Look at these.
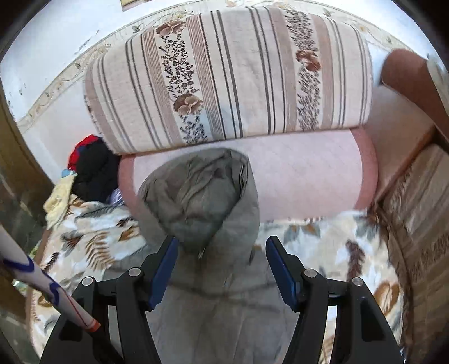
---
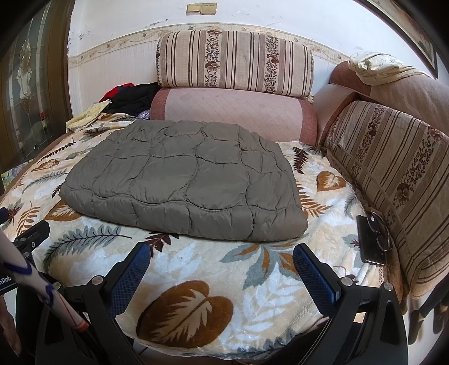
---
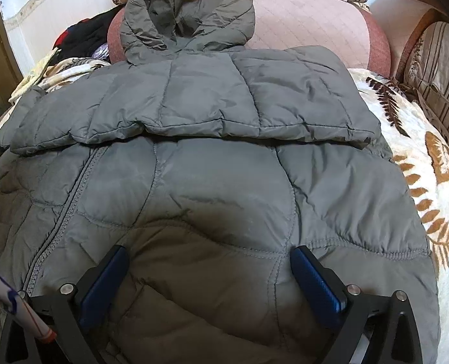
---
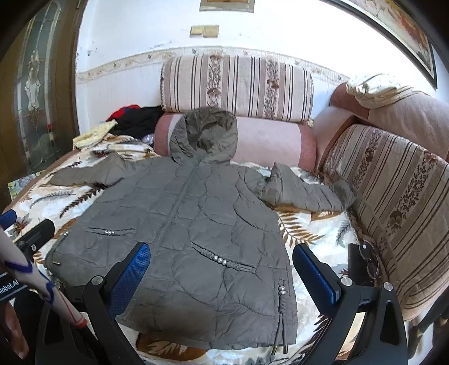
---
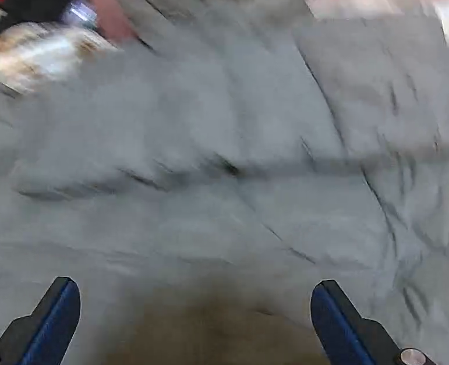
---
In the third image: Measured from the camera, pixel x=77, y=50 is 42.1cm away.
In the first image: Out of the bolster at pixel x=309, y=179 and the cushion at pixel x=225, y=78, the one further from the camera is the bolster.
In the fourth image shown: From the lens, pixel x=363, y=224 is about 42.0cm away.
